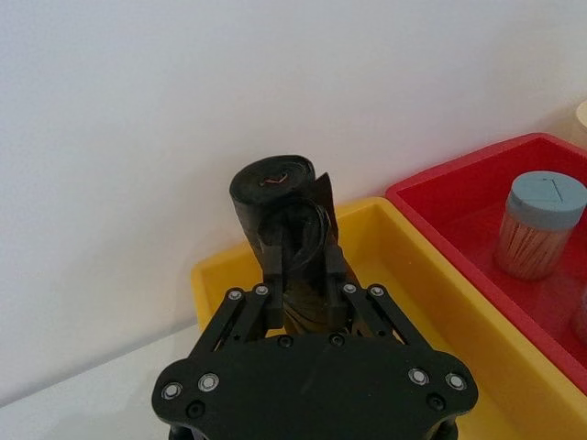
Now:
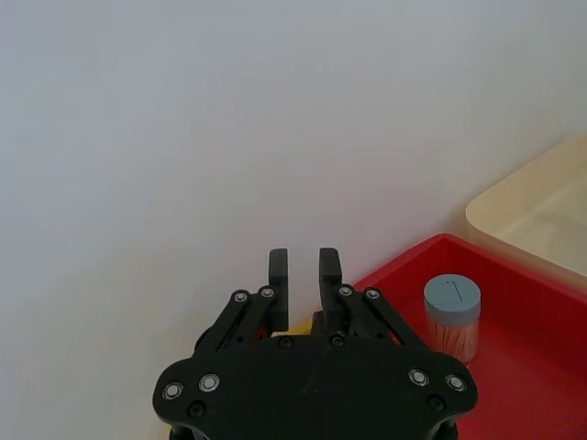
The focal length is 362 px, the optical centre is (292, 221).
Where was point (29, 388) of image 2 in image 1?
[49, 200]
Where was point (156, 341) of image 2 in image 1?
[190, 182]
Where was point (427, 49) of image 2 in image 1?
out of view
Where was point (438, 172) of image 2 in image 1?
[559, 51]
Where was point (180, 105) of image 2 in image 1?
out of view
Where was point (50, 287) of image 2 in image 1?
[73, 80]
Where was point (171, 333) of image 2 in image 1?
[208, 176]
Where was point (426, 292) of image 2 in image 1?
[515, 187]
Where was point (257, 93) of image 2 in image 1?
out of view
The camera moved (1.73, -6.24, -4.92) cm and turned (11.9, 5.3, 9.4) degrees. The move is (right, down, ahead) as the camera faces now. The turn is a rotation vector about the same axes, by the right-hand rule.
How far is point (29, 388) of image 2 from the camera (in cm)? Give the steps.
In image 1: (49, 200)
Lens distortion: small
Corrected for the turn = (49, 200) rotated by (-11.9, -5.3, -9.4) degrees = (-3, 324)
Shift in y = 324 - 388 = -64 px
Pixels from centre = 324 - 221 = 103 px
Depth = (focal length * move down - pixels from centre * move ahead) / shift = (362 * (-6.24) - 103 * (-4.92)) / (-64) = (-2258.88 - (-506.76)) / (-64) = -1752.12 / (-64) = 27.4 cm
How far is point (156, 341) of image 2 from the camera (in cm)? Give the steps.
In image 1: (190, 182)
Lens distortion: small
Corrected for the turn = (190, 182) rotated by (-11.9, -5.3, -9.4) degrees = (153, 278)
Shift in y = 278 - 341 = -63 px
Pixels from centre = 278 - 221 = 57 px
Depth = (focal length * move down - pixels from centre * move ahead) / shift = (362 * (-6.24) - 57 * (-4.92)) / (-63) = (-2258.88 - (-280.44)) / (-63) = -1978.44 / (-63) = 31.4 cm
